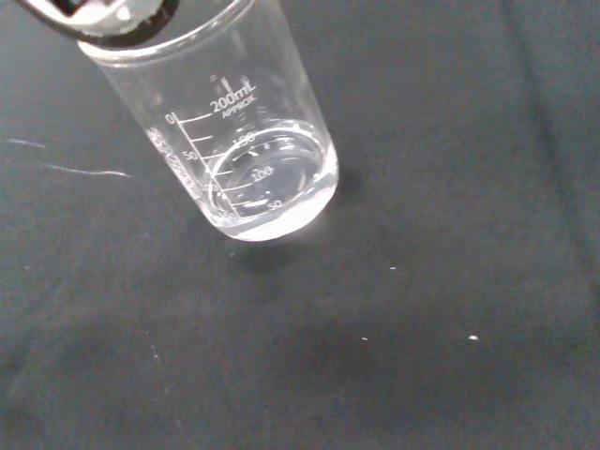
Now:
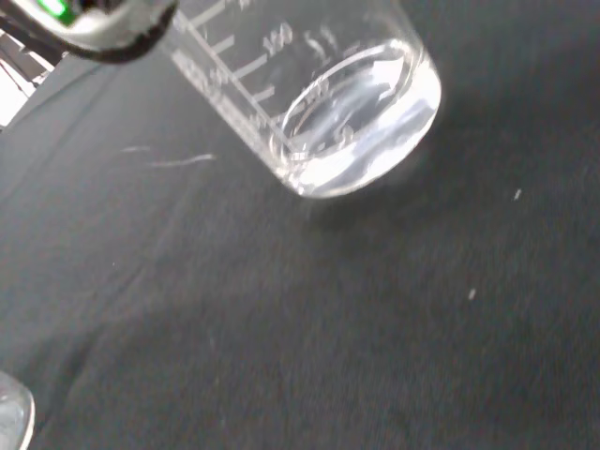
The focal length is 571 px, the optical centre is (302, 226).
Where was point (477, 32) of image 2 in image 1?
[362, 120]
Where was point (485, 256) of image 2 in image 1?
[372, 311]
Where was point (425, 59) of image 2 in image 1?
[330, 148]
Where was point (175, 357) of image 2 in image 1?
[121, 367]
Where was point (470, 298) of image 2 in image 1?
[363, 341]
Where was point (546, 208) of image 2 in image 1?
[411, 282]
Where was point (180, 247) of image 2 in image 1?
[105, 264]
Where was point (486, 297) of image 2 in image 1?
[373, 341]
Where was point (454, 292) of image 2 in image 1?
[352, 335]
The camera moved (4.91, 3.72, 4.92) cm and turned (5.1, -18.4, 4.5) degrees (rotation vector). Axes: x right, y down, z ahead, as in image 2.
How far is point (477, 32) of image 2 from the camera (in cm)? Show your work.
In image 1: (362, 120)
Lens distortion: small
Without the rotation = (362, 120) rotated by (-5.1, 18.4, -4.5) degrees = (551, 153)
Shift in y = 153 - 32 = 121 px
Pixels from centre = 153 - 226 = -73 px
Depth = (focal length * move down - pixels from centre * move ahead) / shift = (571 * 3.72 - (-73) * 4.92) / 121 = (2124.12 - (-359.16)) / 121 = 2483.28 / 121 = 20.5 cm
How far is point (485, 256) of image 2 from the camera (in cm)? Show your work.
In image 1: (372, 311)
Lens distortion: small
Without the rotation = (372, 311) rotated by (-5.1, 18.4, -4.5) degrees = (586, 361)
Shift in y = 361 - 256 = 105 px
Pixels from centre = 361 - 226 = 135 px
Depth = (focal length * move down - pixels from centre * move ahead) / shift = (571 * 3.72 - 135 * 4.92) / 105 = (2124.12 - 664.2) / 105 = 1459.92 / 105 = 13.9 cm
